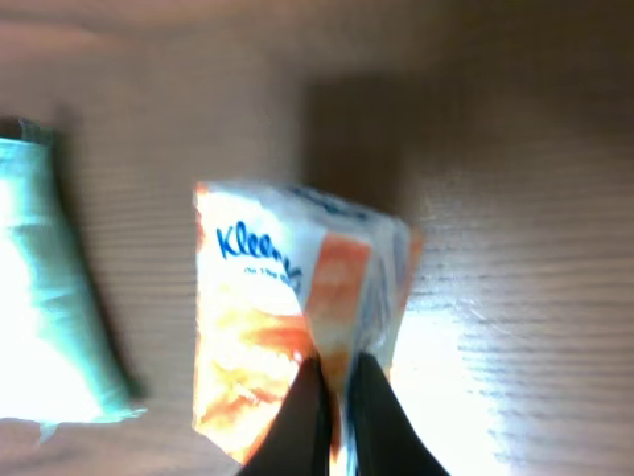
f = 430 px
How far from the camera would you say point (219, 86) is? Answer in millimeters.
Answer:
153 mm
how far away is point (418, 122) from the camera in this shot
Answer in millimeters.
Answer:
138 mm
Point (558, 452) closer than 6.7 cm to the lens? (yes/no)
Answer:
no
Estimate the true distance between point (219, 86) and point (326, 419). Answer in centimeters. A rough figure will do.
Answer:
12 cm
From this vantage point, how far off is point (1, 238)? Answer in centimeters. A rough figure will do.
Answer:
16 cm
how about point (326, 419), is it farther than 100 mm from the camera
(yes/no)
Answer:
no
